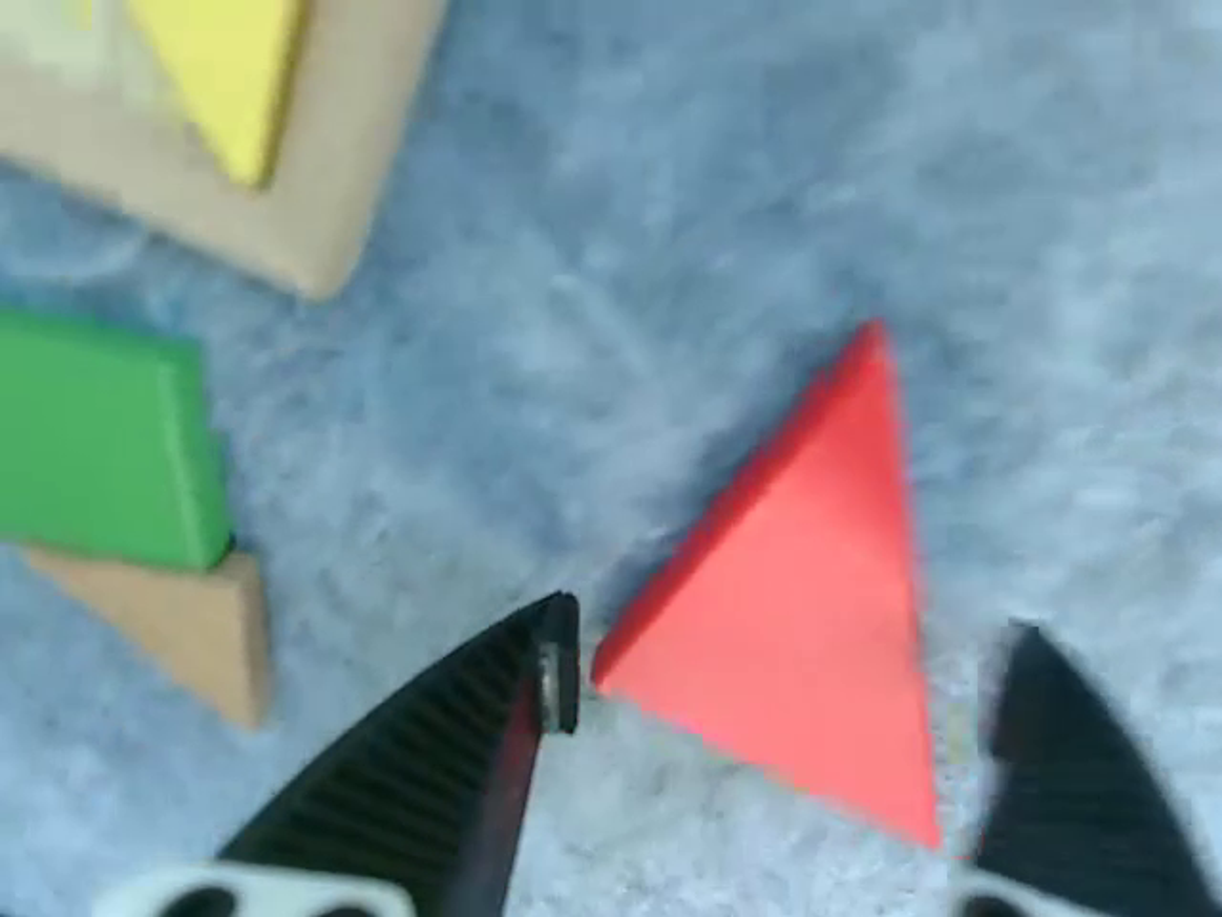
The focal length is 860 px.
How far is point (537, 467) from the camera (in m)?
0.120
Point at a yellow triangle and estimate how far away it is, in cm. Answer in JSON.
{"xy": [222, 48], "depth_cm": 8.5}
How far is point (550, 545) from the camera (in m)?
0.127
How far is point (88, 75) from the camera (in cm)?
9.4
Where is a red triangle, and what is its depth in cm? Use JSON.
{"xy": [770, 640], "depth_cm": 12.0}
